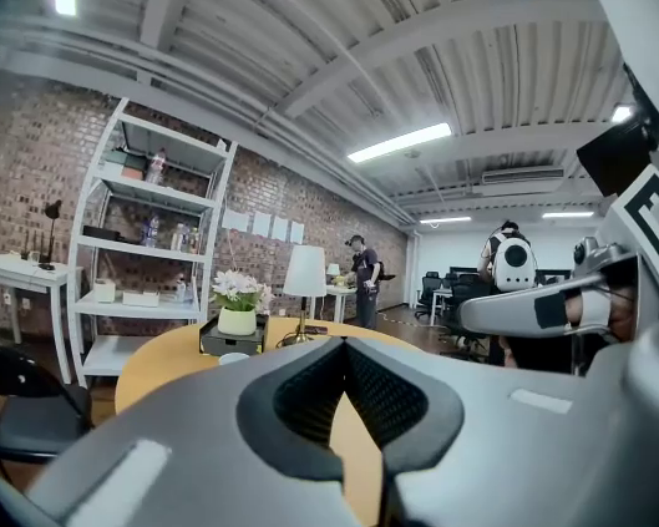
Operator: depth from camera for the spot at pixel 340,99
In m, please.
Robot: about 1.689 m
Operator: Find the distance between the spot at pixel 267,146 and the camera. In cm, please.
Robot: about 212.0 cm
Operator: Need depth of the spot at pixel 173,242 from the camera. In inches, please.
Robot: about 45.4 in
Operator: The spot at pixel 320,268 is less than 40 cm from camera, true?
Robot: no
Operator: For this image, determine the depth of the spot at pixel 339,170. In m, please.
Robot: about 2.624 m
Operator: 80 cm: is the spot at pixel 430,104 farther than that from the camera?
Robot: yes
